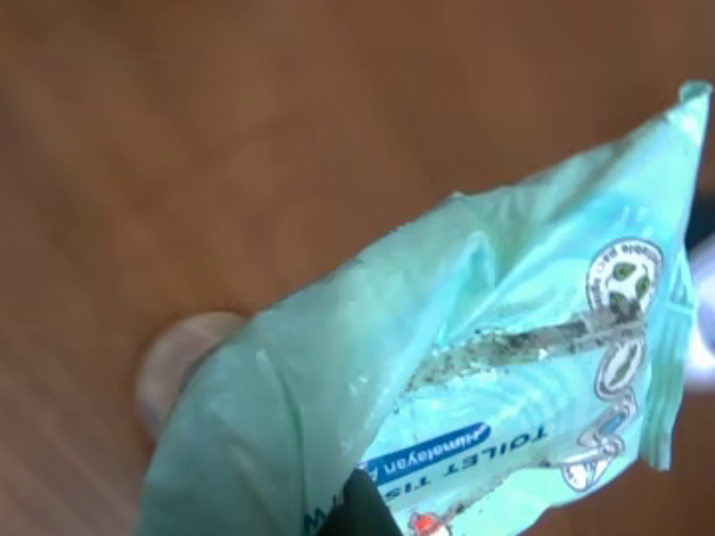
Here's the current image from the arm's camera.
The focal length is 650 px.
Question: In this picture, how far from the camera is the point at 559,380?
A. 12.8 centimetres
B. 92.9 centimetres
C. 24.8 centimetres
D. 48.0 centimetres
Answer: A

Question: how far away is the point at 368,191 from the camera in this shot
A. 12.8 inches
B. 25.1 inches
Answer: A

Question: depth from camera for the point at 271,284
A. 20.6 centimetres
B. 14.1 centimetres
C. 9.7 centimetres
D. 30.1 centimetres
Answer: D

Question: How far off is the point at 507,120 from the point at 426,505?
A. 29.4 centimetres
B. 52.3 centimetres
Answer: A

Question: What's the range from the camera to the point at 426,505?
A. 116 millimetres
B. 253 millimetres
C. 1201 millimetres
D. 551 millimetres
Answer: A

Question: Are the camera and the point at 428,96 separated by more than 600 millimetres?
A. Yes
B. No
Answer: B

